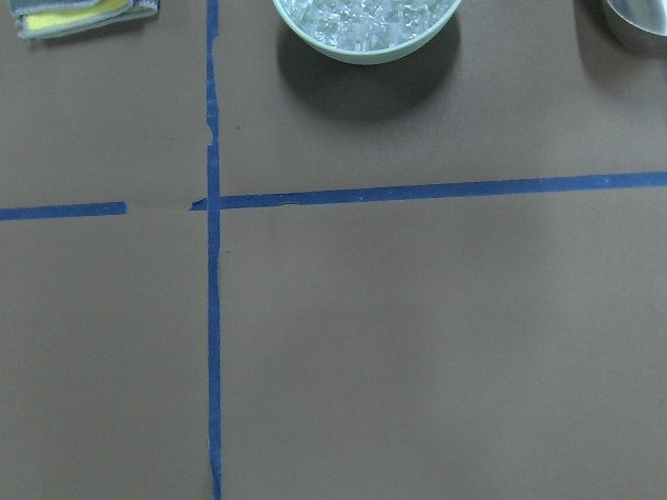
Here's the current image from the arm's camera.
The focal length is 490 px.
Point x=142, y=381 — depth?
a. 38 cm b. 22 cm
a.
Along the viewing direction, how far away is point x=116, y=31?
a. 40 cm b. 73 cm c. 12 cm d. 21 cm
a.
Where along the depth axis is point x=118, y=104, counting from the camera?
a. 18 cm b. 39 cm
b.
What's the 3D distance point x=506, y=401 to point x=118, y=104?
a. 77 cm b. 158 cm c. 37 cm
c.
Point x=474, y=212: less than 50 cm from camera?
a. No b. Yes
b.
